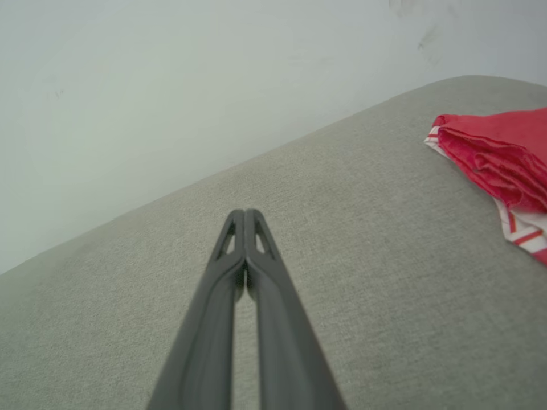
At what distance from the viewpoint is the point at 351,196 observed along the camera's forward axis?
29.0 cm

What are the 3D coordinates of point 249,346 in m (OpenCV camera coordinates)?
(-0.018, 0.103, 0.204)

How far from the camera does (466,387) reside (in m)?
0.154

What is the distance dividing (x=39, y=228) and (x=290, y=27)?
862 mm

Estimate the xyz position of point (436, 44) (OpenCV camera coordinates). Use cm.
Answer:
(32.3, -32.1, 58.3)

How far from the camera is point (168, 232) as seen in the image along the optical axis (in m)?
0.369

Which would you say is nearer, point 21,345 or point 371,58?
point 21,345

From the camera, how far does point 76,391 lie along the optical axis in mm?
223

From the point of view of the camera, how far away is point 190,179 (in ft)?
2.285

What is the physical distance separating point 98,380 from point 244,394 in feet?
0.458

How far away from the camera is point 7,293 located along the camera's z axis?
431 millimetres

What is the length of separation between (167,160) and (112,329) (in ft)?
1.578

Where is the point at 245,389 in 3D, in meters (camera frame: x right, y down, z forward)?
(-0.019, 0.122, 0.185)

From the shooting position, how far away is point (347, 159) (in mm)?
347

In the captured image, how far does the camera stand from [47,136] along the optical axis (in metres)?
0.610

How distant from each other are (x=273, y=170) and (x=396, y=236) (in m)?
0.207

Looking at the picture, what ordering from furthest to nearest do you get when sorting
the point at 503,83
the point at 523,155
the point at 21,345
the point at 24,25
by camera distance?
the point at 24,25, the point at 503,83, the point at 21,345, the point at 523,155

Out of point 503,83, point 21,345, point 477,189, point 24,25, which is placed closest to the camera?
point 477,189

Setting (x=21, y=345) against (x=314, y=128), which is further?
(x=314, y=128)

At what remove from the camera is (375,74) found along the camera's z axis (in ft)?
1.984

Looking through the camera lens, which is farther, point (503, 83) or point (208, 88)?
point (208, 88)

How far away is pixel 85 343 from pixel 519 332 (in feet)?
1.131

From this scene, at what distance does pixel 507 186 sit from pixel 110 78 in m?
0.668
